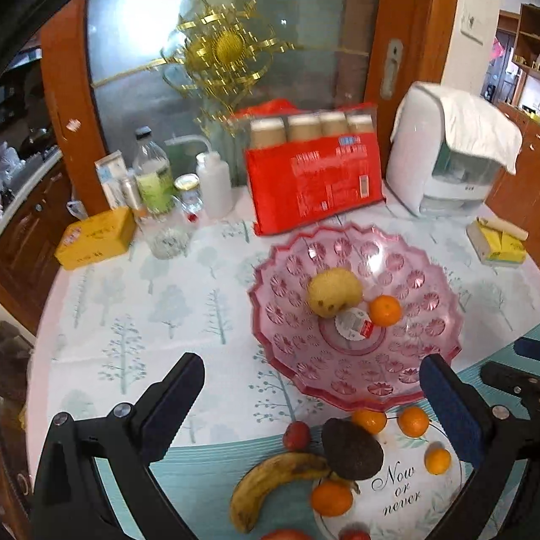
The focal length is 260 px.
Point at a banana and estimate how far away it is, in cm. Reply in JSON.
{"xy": [268, 481], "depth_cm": 20.4}
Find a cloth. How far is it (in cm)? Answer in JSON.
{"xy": [475, 127], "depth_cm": 34.8}
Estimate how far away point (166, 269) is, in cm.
39.7
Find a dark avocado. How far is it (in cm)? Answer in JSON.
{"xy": [351, 450], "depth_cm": 21.5}
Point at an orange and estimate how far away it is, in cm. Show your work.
Pixel: (385, 310)
Opposite edges: (369, 317), (400, 305)
Size in pixels = √((400 − 369)² + (317 − 305)²) = 33 px
Real size ≈ 4.6 cm
Depth = focal length × real size / size in pixels = 260 × 4.6 / 33 = 36.2 cm
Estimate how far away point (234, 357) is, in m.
0.32
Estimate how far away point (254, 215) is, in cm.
49.6
